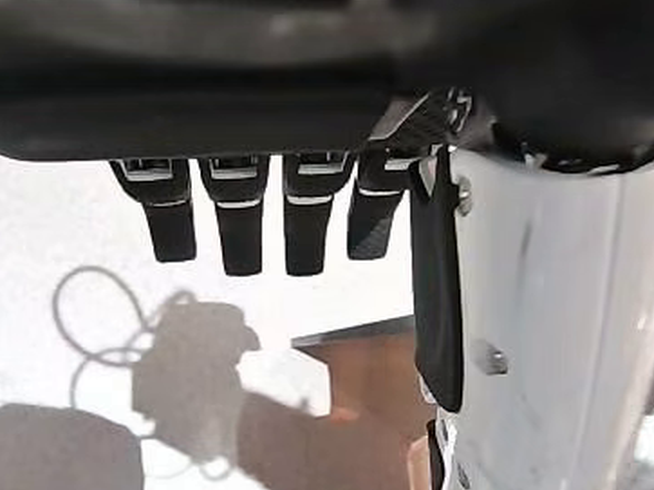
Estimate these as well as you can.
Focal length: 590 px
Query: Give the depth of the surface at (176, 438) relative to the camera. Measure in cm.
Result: 49.0cm
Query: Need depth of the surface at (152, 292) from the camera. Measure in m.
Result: 0.532m
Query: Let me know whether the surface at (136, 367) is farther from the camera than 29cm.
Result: yes
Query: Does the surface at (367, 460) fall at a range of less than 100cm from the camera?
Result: yes
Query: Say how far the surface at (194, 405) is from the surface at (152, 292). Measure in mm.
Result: 113mm
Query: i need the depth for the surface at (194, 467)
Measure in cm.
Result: 48.6cm
